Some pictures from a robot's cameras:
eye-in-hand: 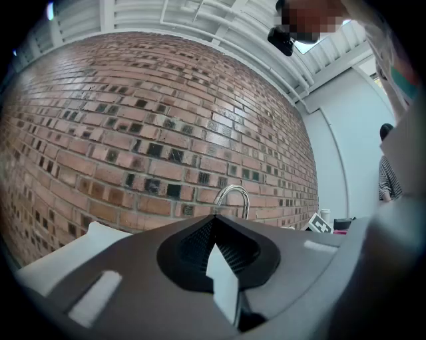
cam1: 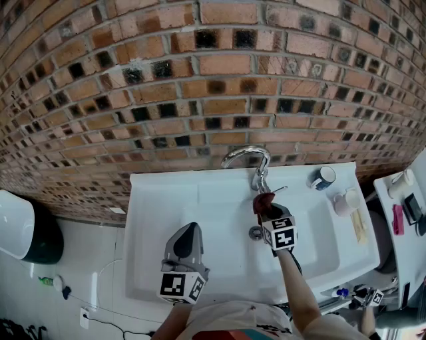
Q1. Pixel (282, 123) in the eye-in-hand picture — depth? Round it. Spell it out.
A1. seventy-nine centimetres

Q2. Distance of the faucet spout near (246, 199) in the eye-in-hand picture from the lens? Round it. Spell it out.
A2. thirty-four centimetres

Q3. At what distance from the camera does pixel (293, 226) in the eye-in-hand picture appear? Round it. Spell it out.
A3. fifty-seven centimetres

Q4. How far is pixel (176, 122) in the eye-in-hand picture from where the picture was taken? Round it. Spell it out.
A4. thirty-seven centimetres

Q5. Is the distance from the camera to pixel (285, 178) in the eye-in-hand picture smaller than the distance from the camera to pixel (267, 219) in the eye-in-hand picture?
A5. no

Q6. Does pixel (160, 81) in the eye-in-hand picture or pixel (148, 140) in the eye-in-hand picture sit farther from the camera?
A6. pixel (160, 81) in the eye-in-hand picture

